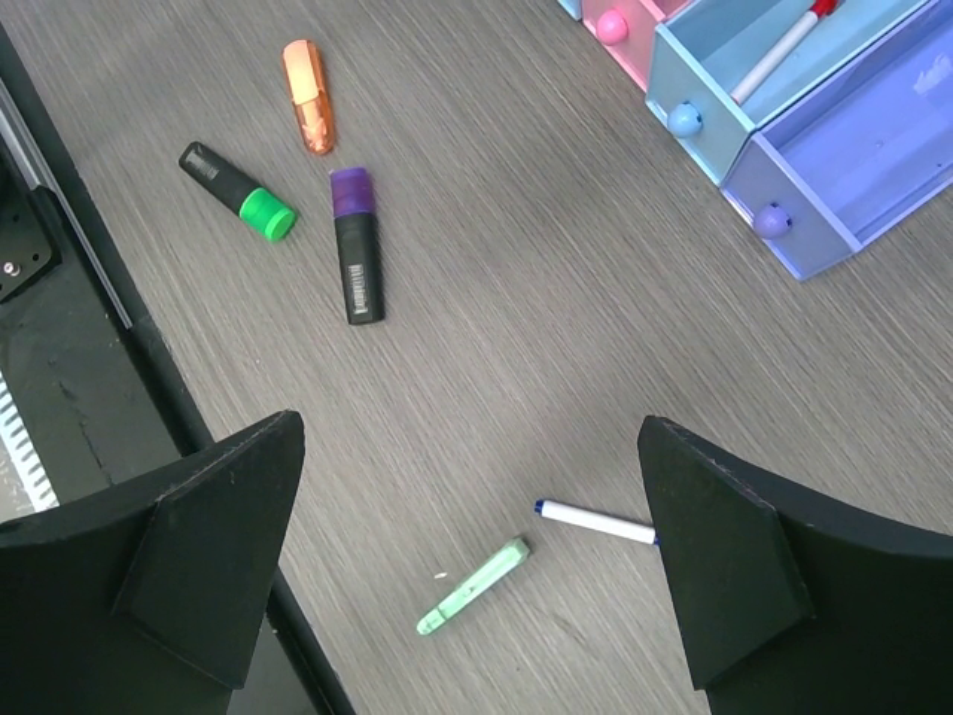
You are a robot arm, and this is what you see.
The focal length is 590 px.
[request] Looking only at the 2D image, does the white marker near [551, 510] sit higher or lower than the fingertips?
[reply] lower
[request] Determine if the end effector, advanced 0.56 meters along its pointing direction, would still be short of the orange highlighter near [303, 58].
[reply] no
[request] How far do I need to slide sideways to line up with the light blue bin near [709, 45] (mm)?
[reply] 140 millimeters right
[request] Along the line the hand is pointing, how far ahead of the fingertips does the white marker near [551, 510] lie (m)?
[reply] 0.07 meters
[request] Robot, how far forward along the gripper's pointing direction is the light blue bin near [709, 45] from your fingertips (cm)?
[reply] 28 centimeters
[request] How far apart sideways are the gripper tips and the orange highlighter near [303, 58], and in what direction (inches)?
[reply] 5 inches left
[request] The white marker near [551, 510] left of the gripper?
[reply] no
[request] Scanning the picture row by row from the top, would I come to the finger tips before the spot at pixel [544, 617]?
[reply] yes
